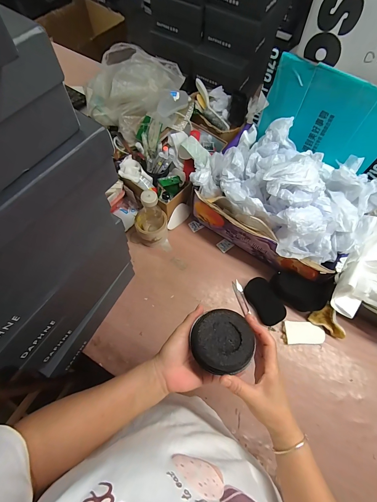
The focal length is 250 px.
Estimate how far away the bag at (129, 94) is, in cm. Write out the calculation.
Endpoints: (176, 64), (129, 146)
Physical size ≈ 28.7 cm
Size in the image = √((176 − 129)² + (146 − 64)²) = 95 px
Distance from the camera = focal length × physical size ÷ size in the image = 250 × 28.7 ÷ 95 = 75.5 cm
